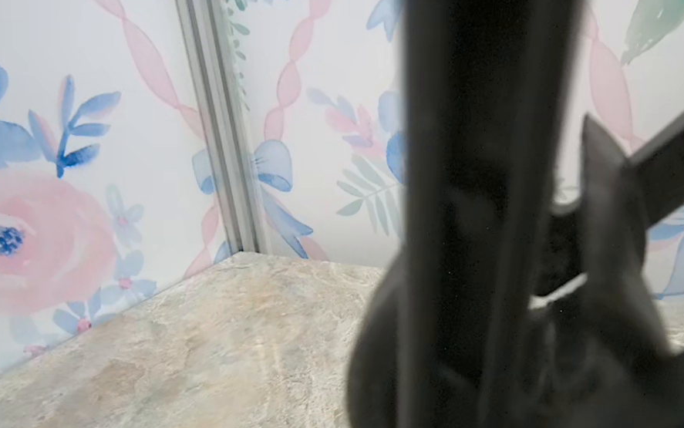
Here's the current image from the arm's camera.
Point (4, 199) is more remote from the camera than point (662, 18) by 11 cm.
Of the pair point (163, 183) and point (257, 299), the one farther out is point (163, 183).
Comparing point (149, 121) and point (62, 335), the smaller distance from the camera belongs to point (62, 335).
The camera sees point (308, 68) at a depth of 66 cm.
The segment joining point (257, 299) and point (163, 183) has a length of 19 cm.
